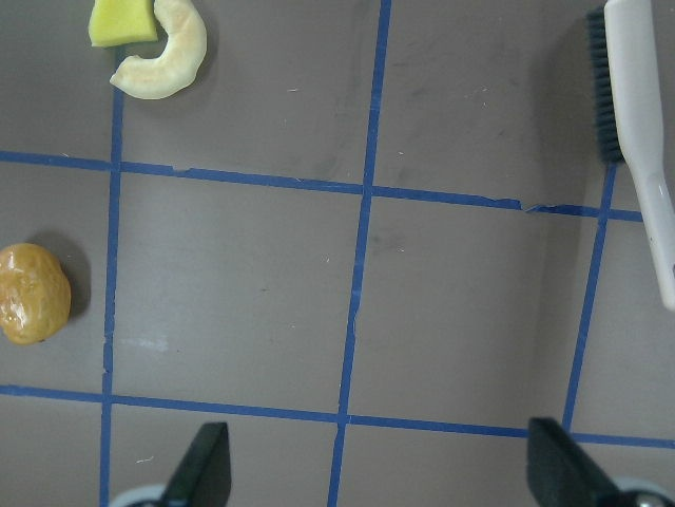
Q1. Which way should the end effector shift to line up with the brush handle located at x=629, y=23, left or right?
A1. right

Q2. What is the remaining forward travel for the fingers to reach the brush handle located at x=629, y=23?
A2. 28.2 cm

